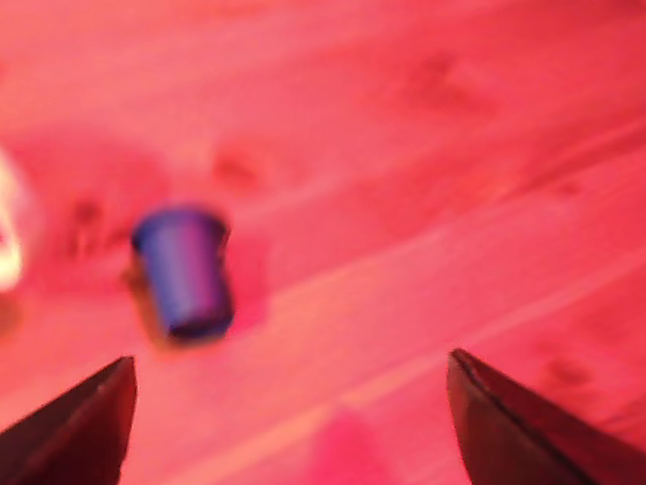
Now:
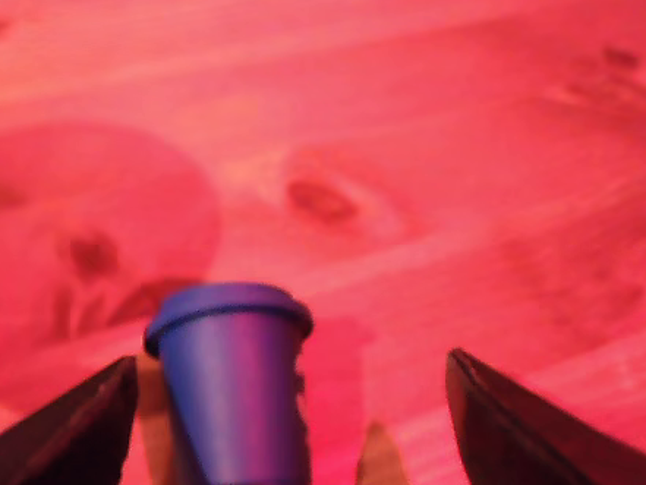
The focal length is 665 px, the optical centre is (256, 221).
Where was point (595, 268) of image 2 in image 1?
[415, 193]
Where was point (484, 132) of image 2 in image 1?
[346, 117]
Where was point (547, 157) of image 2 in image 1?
[388, 129]
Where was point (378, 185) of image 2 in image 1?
[274, 155]
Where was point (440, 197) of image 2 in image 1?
[315, 159]
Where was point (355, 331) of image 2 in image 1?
[260, 240]
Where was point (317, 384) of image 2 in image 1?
[238, 269]
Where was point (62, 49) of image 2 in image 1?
[48, 85]
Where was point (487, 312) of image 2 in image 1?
[344, 223]
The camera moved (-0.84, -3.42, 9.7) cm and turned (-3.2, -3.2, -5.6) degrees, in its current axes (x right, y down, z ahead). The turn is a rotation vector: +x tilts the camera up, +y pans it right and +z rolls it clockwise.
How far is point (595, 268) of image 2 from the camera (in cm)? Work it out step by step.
Same point in image 1: (415, 193)
Lens distortion: small
With the camera's turn undone = (415, 193) rotated by (3.2, 3.2, 5.6) degrees = (459, 173)
Shift in x = 459 - 595 = -136 px
Pixels from centre = 459 - 256 = 203 px
Depth = (focal length × move right - pixels from centre × move ahead) / shift = (665 × (-0.84) - 203 × 9.7) / (-136) = (-558.6 - 1969.1) / (-136) = -2527.7 / (-136) = 18.6 cm
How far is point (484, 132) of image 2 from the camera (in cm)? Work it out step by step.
Same point in image 1: (346, 117)
Lens distortion: small
With the camera's turn undone = (346, 117) rotated by (3.2, 3.2, 5.6) degrees = (397, 89)
Shift in x = 397 - 484 = -87 px
Pixels from centre = 397 - 256 = 141 px
Depth = (focal length × move right - pixels from centre × move ahead) / shift = (665 × (-0.84) - 141 × 9.7) / (-87) = (-558.6 - 1367.7) / (-87) = -1926.3 / (-87) = 22.1 cm
